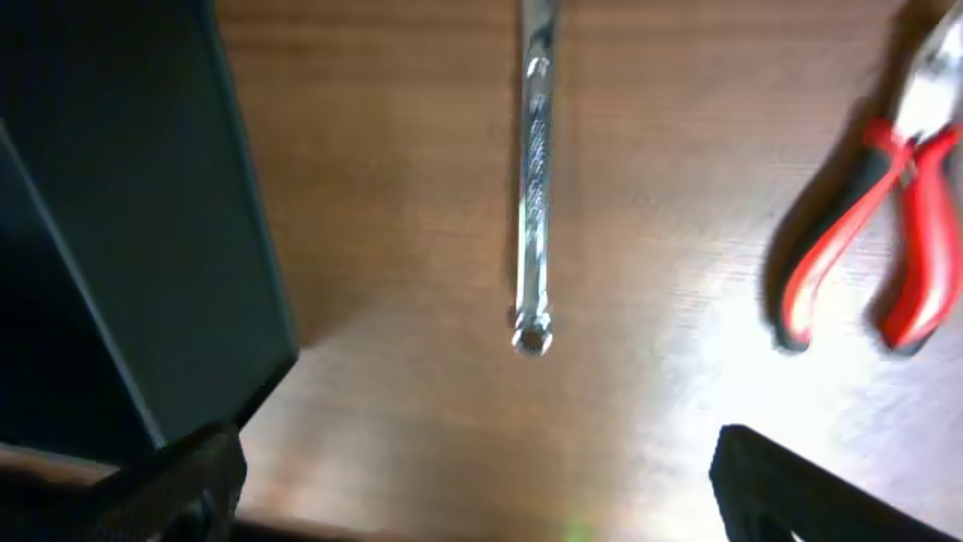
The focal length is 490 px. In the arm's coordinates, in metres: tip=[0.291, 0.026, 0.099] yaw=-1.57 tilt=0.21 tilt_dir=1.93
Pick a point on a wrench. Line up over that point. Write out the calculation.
Wrench: at (543, 68)
Spot straight below the gripper: (535, 225)
Gap right in the picture ≈ 0.000 m
Gap up in the picture ≈ 0.057 m
Picture right, in the arm's axes = (cos(yaw), sin(yaw)) = (cos(-1.57), sin(-1.57)) = (0.001, -1.000)
Picture up, in the arm's axes = (-sin(yaw), cos(yaw)) = (1.000, 0.001)
Move = gap right × picture right + gap up × picture up = 0.000 × (0.001, -1.000) + 0.057 × (1.000, 0.001) = (0.057, 0.000) m
New position = tip + move = (0.291, 0.026) + (0.057, 0.000) = (0.348, 0.026) m
Length of the move = √(0.057² + 0.000²) = 0.057 m
Lined up before moving (within 0.02 m)? 0.057 ≥ 0.02, so no
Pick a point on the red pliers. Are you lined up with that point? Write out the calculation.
Red pliers: at (911, 143)
Spot straight below the gripper: (535, 225)
Gap right in the picture ≈ 0.107 m
Gap up in the picture ≈ 0.041 m
Picture right, in the arm's axes = (cos(yaw), sin(yaw)) = (cos(-1.57), sin(-1.57)) = (0.001, -1.000)
Picture up, in the arm's axes = (-sin(yaw), cos(yaw)) = (1.000, 0.001)
Move = gap right × picture right + gap up × picture up = 0.107 × (0.001, -1.000) + 0.041 × (1.000, 0.001) = (0.041, -0.107) m
New position = tip + move = (0.291, 0.026) + (0.041, -0.107) = (0.332, -0.081) m
Length of the move = √(0.041² + (-0.107)²) = 0.115 m
Lined up (within 0.02 m)? 0.115 ≥ 0.02, so no
